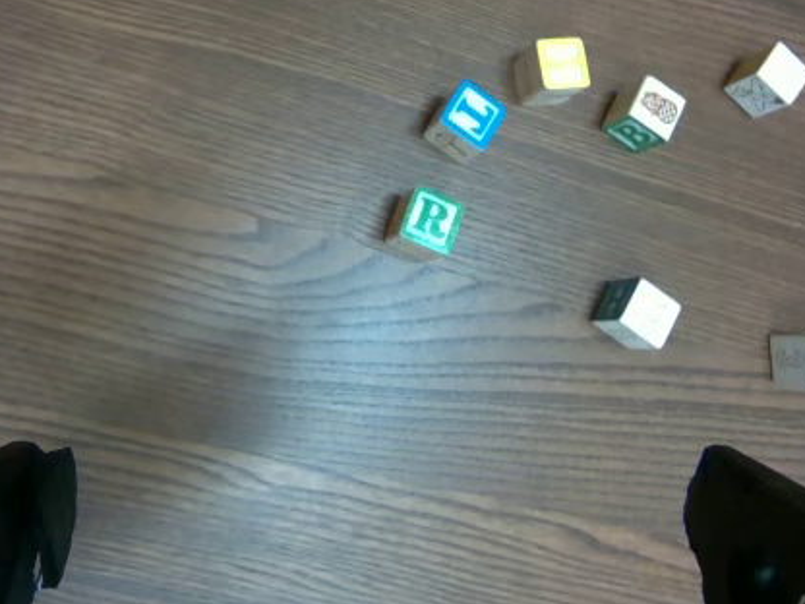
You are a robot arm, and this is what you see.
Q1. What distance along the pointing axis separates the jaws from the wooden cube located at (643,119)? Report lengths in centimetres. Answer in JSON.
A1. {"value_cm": 29.8}

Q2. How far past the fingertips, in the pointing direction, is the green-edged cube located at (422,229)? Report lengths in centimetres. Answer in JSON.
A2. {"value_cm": 23.6}

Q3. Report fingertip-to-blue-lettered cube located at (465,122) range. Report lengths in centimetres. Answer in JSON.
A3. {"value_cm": 27.8}

